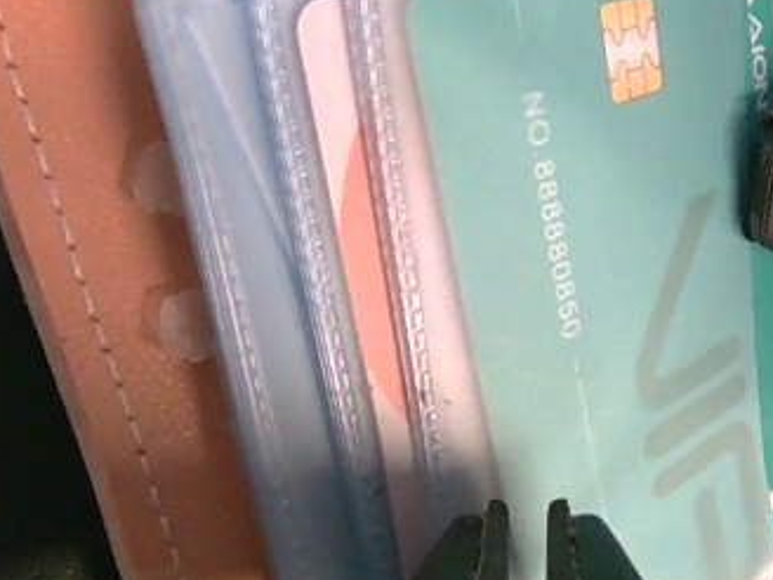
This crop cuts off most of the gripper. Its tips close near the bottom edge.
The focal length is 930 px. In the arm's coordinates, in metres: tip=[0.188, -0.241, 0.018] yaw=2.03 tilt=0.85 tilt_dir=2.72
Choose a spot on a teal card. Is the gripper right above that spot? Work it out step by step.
Teal card: pixel (590, 284)
Spot straight below the gripper: (517, 559)
Offset right in the image ≈ 0.008 m
Offset up in the image ≈ 0.028 m
Image right, in the arm's axes = (cos(yaw), sin(yaw)) = (cos(2.03), sin(2.03)) = (-0.443, 0.896)
Image up, in the arm's axes = (-sin(yaw), cos(yaw)) = (-0.896, -0.443)
Move = offset right × image right + offset up × image up = 0.008 × (-0.443, 0.896) + 0.028 × (-0.896, -0.443) = (-0.029, -0.005) m
Target = tip + move = (0.188, -0.241) + (-0.029, -0.005) = (0.159, -0.246) m
Length of the move = √((-0.029)² + (-0.005)²) = 0.029 m
Lined up (within 0.02 m)? 0.029 ≥ 0.02, so no
